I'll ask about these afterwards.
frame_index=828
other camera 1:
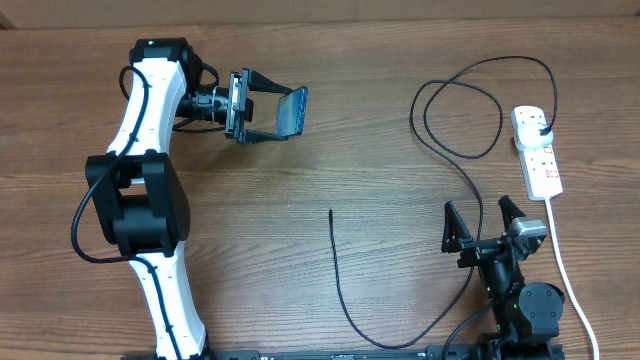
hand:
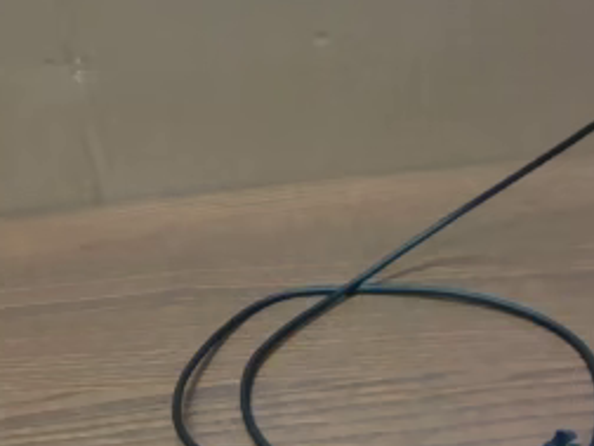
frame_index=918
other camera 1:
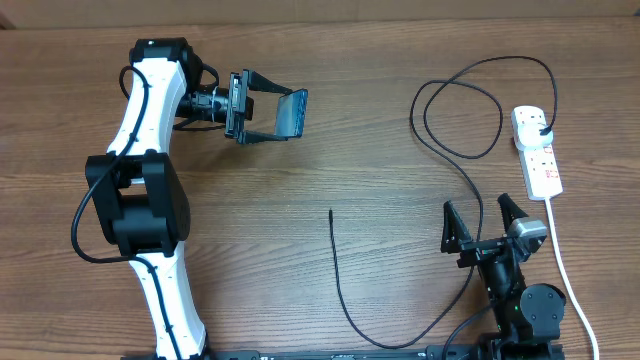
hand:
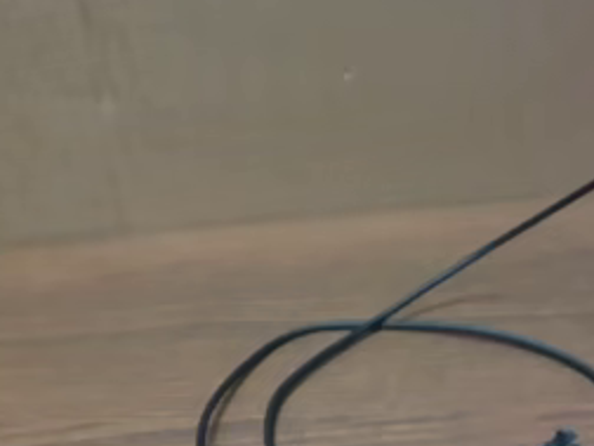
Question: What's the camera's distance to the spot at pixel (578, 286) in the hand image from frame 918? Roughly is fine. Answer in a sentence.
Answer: The distance from the camera to the spot at pixel (578, 286) in the hand image from frame 918 is 510 mm.

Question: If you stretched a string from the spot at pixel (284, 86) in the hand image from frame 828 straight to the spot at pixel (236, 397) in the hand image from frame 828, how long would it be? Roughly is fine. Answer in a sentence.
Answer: The vector from the spot at pixel (284, 86) in the hand image from frame 828 to the spot at pixel (236, 397) in the hand image from frame 828 has a length of 288 mm.

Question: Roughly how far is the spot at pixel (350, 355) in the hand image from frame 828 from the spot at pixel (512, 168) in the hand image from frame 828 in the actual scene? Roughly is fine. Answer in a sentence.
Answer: Between the spot at pixel (350, 355) in the hand image from frame 828 and the spot at pixel (512, 168) in the hand image from frame 828, the distance is 266 mm.

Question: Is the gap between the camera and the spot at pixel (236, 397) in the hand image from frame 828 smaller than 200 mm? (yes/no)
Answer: no

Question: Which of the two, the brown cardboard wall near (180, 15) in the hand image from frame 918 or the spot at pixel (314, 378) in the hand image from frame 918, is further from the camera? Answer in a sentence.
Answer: Comparing the brown cardboard wall near (180, 15) in the hand image from frame 918 with the spot at pixel (314, 378) in the hand image from frame 918, the object at greater depth is the brown cardboard wall near (180, 15) in the hand image from frame 918.

